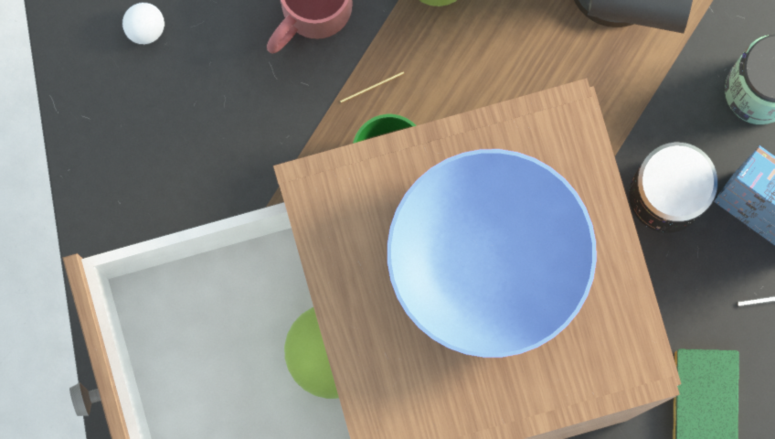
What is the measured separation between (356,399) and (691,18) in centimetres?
71.7

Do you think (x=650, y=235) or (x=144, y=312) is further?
(x=650, y=235)

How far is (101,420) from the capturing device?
272.5cm

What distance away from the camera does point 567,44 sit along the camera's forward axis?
9.065ft

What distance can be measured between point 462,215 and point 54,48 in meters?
0.678

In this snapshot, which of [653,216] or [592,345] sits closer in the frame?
[592,345]

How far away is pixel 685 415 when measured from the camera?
2.696 metres

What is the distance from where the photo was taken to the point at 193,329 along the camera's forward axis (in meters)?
2.386

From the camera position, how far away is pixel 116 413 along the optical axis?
2.235 m

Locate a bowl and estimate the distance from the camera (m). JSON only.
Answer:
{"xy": [492, 252], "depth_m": 2.227}

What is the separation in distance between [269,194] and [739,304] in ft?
1.530

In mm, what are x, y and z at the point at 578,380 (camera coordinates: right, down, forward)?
(149, 125, 2220)

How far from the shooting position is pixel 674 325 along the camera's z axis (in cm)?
273.4

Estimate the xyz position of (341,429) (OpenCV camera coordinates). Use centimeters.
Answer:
(-3.9, 17.6, 237.7)

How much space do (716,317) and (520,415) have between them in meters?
0.563

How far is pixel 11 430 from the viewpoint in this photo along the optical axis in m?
3.573

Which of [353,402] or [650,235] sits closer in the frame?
[353,402]

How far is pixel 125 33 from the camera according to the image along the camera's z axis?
9.000 ft
